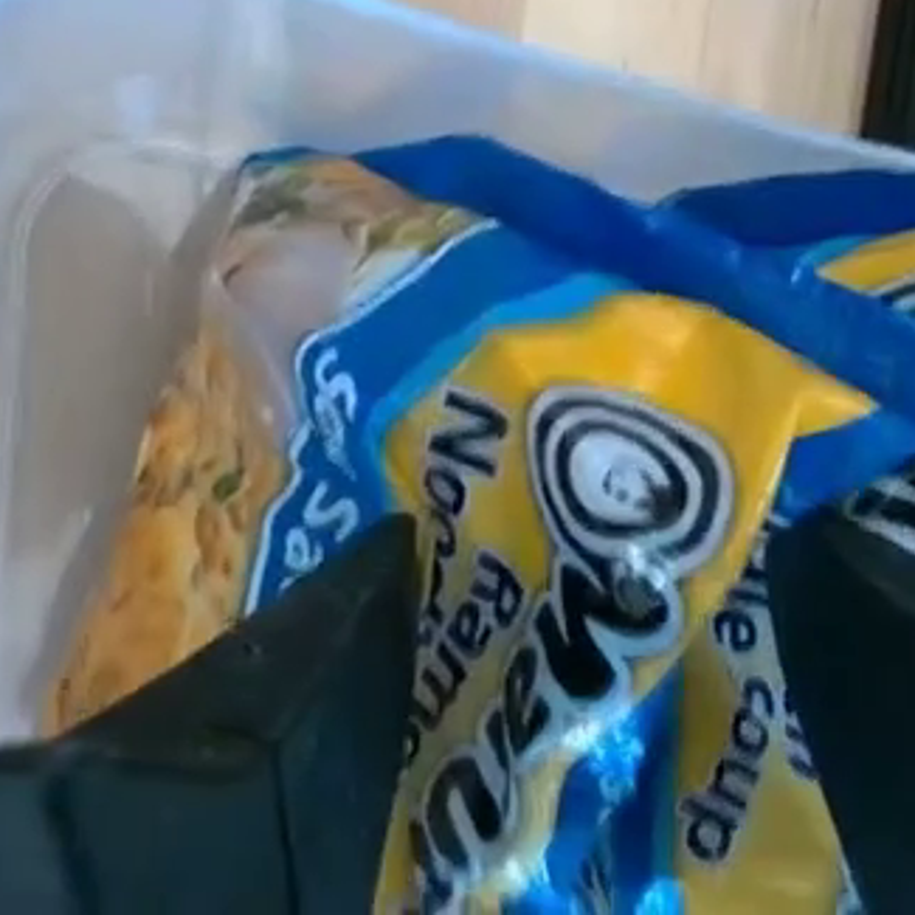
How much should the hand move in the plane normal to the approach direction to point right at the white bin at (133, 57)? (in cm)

7.1 left, 5.8 up

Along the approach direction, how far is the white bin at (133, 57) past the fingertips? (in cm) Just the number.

6.4

